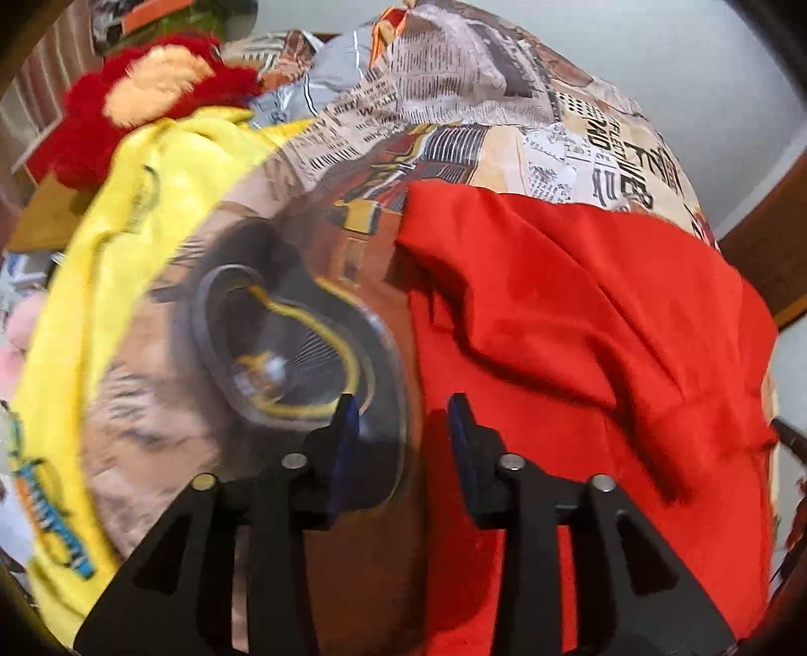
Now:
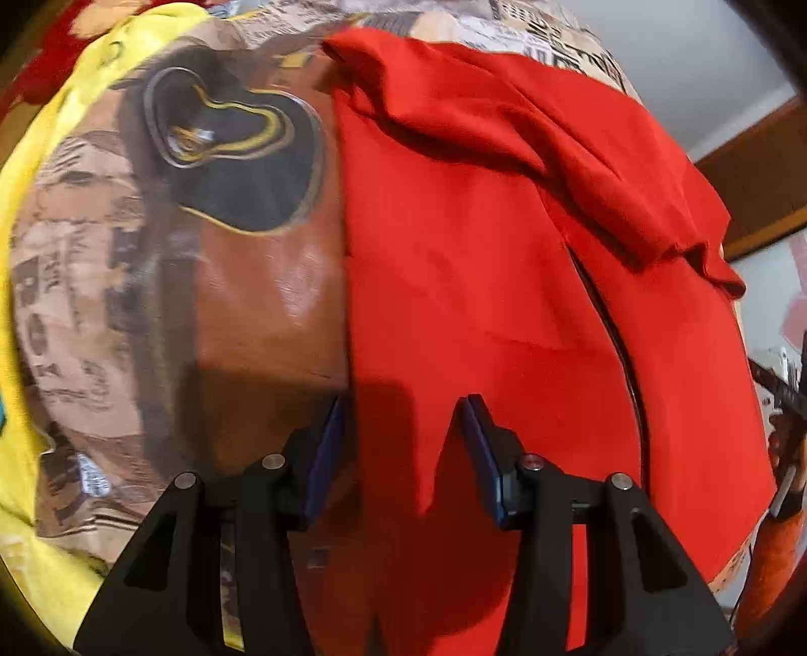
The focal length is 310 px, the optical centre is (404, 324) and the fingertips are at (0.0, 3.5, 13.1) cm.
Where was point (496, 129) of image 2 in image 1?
[578, 367]
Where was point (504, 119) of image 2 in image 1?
[586, 348]
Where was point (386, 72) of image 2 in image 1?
[468, 290]
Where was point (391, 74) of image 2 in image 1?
[475, 291]
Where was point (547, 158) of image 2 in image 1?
[622, 396]
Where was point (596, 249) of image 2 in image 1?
[644, 486]
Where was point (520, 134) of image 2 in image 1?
[600, 367]
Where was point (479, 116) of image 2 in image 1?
[563, 345]
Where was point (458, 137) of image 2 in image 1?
[540, 378]
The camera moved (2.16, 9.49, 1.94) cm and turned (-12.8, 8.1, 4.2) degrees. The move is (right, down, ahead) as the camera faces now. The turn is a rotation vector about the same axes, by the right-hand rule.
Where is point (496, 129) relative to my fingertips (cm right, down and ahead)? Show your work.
Same point in image 1: (578, 367)
Lens distortion: too large to triangulate
Estimated depth ≈ 15.3 cm
Right of the camera ≈ 5.5 cm
Down from the camera ≈ -11.6 cm
Offset = (right, down, depth) - fingertips = (5.5, -11.6, 15.3) - (0.0, 3.5, 13.1) = (5.5, -15.1, 2.2) cm
If I closed now, would that point be between the fingertips? no
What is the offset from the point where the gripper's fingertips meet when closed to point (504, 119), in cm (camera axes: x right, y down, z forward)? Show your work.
Same point in image 1: (586, 348)
Lens distortion: too large to triangulate
Estimated depth ≈ 15.4 cm
Right of the camera ≈ 6.1 cm
Down from the camera ≈ -12.6 cm
Offset = (right, down, depth) - fingertips = (6.1, -12.6, 15.4) - (0.0, 3.5, 13.1) = (6.1, -16.1, 2.3) cm
If I closed now, would that point be between the fingertips? no
